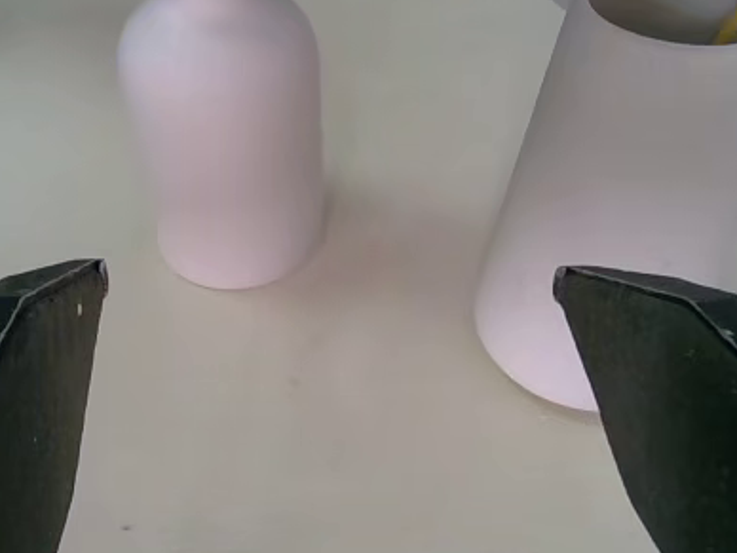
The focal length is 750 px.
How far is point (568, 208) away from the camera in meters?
0.225

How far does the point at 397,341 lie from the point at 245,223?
0.260 feet

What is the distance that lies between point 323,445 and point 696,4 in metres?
0.185

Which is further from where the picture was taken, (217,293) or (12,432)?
(217,293)

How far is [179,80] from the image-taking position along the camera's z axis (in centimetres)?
24.2

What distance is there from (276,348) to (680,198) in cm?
16.0

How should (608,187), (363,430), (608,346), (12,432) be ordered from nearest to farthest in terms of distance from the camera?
(12,432)
(608,346)
(608,187)
(363,430)

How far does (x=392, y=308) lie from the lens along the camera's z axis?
32.2cm

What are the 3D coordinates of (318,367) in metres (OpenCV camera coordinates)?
(-0.020, 0.036, 0.300)

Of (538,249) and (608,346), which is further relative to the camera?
(538,249)

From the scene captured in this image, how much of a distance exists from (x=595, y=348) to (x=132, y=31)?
0.684ft

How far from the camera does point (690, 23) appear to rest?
0.225 m

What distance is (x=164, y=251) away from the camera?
1.024 ft

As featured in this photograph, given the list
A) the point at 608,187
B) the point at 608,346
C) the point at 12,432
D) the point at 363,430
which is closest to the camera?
the point at 12,432

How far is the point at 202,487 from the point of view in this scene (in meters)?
0.261

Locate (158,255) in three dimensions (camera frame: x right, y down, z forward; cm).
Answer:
(-9.6, -0.9, 33.5)

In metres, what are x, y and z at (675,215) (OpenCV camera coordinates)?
(0.084, -0.017, 0.218)

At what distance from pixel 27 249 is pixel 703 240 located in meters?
0.280

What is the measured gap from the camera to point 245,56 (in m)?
0.242

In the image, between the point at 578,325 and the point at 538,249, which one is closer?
the point at 578,325

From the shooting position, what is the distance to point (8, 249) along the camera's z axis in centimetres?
34.0

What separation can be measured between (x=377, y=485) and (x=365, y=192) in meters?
0.152

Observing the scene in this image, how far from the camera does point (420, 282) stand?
0.332 m
